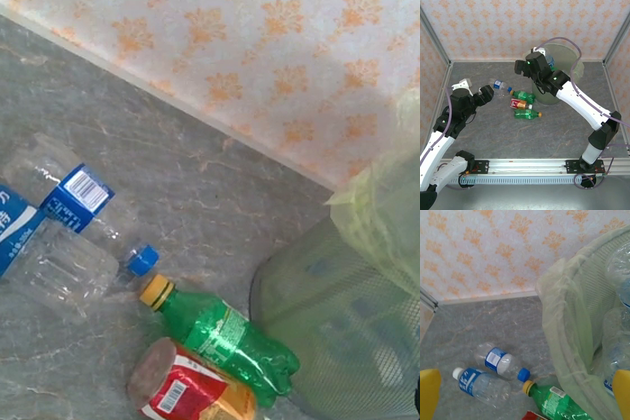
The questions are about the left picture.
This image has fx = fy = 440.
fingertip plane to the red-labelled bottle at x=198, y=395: 18.0 cm
